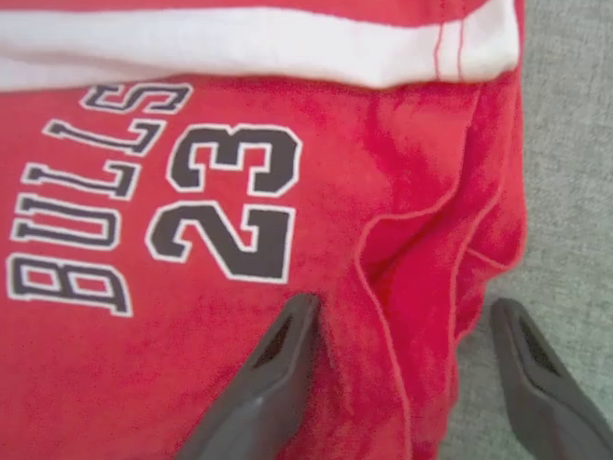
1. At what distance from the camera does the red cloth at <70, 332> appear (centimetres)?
The red cloth at <70, 332> sits 10.5 cm from the camera.
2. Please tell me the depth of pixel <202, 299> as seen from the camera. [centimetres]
In this image, the depth of pixel <202, 299> is roughly 10.4 cm.
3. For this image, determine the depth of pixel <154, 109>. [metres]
Pixel <154, 109> lies at roughly 0.120 m from the camera.
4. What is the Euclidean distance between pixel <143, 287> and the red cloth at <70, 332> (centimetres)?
From pixel <143, 287> to the red cloth at <70, 332> it is 1.7 cm.
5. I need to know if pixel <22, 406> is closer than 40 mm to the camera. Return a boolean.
false
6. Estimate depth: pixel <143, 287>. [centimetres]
Pixel <143, 287> has a depth from the camera of 10.6 cm.
